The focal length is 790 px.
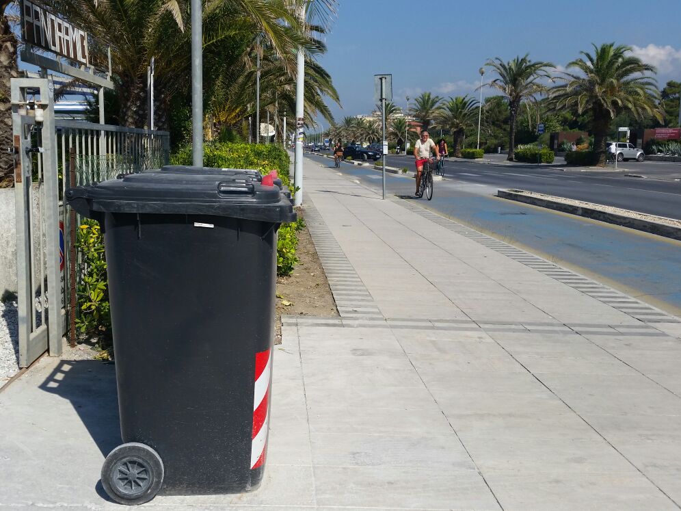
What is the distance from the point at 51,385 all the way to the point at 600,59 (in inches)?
1821

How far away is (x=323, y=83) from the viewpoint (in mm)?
29850

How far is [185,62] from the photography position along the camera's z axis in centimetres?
1357

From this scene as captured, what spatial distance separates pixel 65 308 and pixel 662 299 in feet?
20.5

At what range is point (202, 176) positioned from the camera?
3.95 m

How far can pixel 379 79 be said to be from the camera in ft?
65.5

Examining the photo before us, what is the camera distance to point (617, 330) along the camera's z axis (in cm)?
708

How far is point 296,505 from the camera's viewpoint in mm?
3565

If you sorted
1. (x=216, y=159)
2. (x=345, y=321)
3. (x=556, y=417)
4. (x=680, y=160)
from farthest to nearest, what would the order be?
(x=680, y=160) → (x=216, y=159) → (x=345, y=321) → (x=556, y=417)

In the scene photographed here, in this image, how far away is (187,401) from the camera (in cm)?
352

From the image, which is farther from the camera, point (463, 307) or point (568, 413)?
point (463, 307)

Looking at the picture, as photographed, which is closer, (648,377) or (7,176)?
(648,377)

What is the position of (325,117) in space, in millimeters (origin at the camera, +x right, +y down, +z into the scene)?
(-662, -5881, 33447)

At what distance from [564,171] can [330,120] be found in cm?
1853

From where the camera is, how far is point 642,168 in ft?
159

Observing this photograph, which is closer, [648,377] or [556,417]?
[556,417]

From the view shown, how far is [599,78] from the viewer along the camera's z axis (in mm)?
46320

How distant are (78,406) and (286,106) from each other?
40.0 metres

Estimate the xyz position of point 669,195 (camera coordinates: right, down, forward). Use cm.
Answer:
(1009, -183, 2465)

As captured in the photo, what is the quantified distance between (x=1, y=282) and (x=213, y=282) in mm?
4180

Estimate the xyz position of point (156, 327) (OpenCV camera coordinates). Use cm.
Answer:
(-82, 32, 346)

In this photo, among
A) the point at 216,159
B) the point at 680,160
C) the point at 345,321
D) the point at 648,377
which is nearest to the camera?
the point at 648,377

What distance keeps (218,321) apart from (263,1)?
29.7ft
